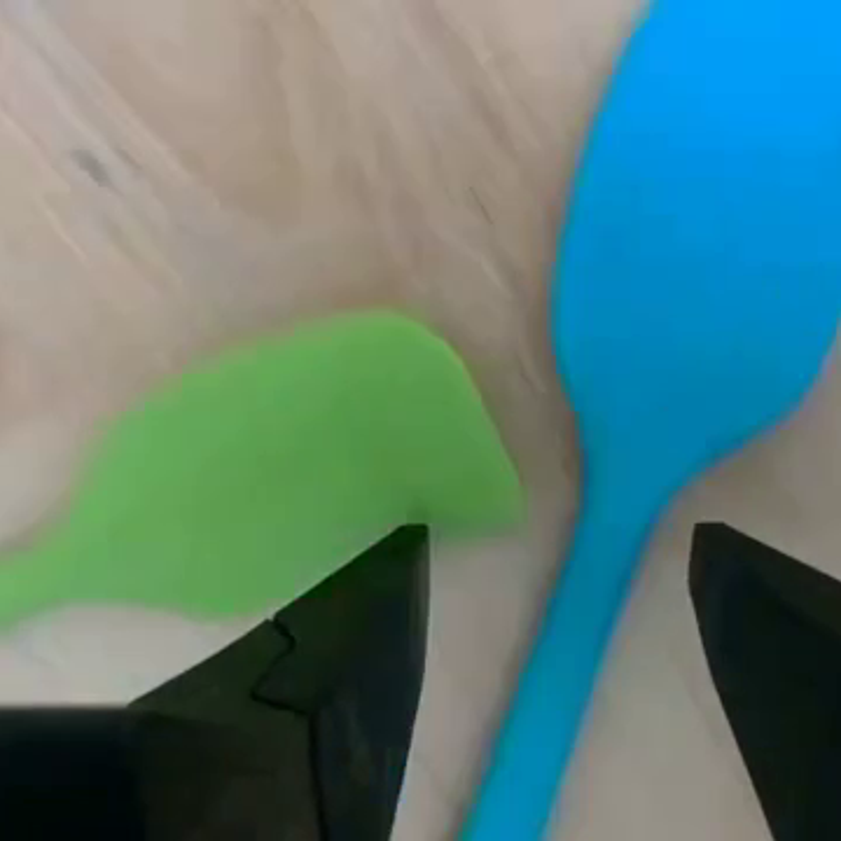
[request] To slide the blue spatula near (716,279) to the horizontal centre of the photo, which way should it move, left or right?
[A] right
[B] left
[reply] B
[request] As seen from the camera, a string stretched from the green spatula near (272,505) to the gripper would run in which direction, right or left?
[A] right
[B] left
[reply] A
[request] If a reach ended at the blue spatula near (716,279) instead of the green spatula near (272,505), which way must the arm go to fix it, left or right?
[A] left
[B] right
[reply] A
